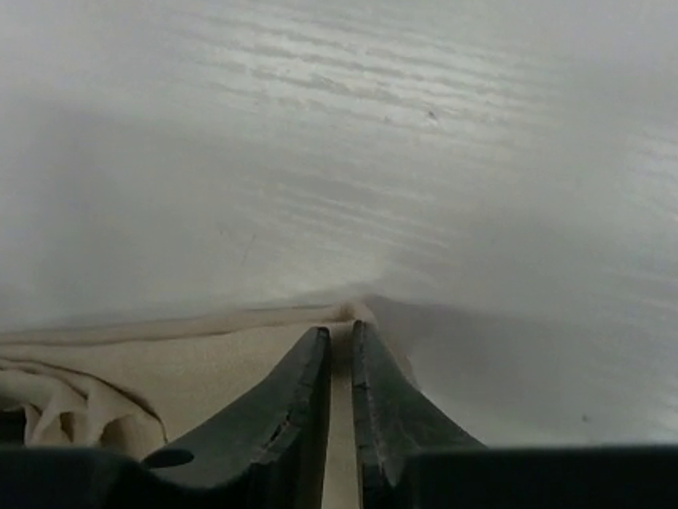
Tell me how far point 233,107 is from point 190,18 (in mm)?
27

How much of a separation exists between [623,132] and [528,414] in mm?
74

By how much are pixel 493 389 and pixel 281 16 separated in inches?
4.39

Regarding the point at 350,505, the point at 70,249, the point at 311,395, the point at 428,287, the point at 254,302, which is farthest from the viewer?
the point at 70,249

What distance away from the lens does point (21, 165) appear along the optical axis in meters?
0.206

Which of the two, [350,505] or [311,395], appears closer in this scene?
[350,505]

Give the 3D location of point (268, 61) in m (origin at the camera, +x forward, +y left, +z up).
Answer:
(0.167, 0.019, 0.051)

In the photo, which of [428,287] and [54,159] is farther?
[54,159]

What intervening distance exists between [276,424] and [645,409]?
10.4 centimetres

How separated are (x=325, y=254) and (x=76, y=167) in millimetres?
87

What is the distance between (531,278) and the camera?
153mm

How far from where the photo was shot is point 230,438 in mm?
83

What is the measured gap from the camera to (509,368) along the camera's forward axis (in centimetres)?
15.9

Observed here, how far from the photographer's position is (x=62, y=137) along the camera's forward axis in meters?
0.198

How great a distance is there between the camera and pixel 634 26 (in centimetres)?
13.3

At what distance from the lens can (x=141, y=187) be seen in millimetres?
190

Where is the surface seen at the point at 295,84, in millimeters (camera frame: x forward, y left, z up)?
(165, 11, 44)

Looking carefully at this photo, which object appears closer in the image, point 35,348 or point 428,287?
point 428,287

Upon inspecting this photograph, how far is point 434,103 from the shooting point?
0.501ft

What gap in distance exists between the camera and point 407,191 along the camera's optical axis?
160mm

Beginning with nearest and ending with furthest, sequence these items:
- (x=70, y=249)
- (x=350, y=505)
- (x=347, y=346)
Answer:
(x=350, y=505) → (x=347, y=346) → (x=70, y=249)

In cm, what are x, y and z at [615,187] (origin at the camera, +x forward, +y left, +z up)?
(14.1, -6.4, 1.5)

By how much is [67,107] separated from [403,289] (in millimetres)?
118
